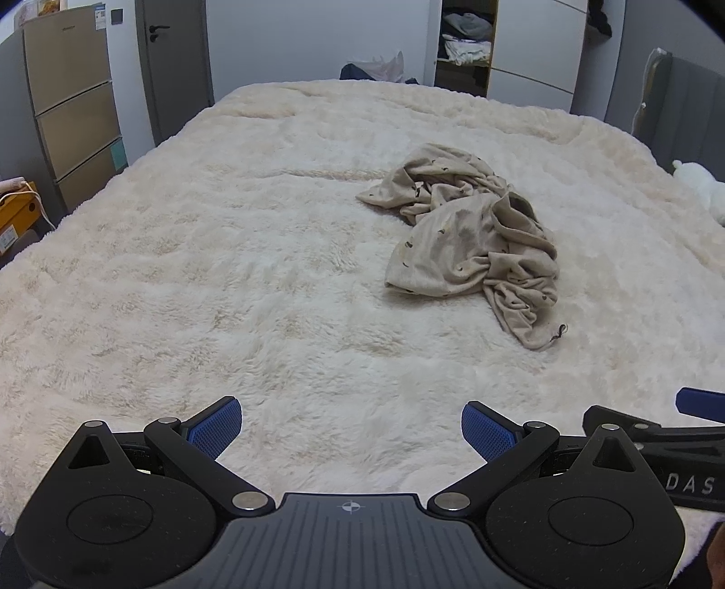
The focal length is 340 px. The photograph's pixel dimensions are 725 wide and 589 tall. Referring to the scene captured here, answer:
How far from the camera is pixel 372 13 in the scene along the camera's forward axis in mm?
1600

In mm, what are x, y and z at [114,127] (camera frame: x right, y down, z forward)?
(-901, -657, 889)

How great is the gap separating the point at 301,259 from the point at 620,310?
0.481 meters

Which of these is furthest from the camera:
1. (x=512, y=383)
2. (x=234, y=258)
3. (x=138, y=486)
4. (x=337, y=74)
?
(x=337, y=74)

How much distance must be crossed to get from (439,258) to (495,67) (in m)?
1.908

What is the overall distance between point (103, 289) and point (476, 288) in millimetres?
503

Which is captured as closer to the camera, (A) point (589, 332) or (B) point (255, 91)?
(A) point (589, 332)

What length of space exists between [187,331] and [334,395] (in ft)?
0.596

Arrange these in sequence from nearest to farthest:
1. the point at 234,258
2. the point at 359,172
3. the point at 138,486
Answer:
1. the point at 138,486
2. the point at 234,258
3. the point at 359,172

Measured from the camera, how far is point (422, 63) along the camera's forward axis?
1.779 meters

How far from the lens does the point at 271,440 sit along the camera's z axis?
0.876ft

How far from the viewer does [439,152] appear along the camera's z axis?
1.516ft

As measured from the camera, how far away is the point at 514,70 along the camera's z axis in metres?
1.491

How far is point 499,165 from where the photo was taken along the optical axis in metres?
0.733

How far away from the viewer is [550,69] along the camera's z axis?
4.642 ft

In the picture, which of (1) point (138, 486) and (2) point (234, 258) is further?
(2) point (234, 258)

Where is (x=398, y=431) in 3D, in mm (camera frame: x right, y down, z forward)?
(38, 112, 273)

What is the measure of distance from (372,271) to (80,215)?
620 millimetres

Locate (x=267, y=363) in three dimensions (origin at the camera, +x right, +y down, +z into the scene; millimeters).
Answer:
(-87, 61, 322)

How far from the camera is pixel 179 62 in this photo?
1.596m

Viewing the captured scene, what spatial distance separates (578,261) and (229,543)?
596mm

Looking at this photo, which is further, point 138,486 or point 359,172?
point 359,172

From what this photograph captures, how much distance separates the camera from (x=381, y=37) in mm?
1708
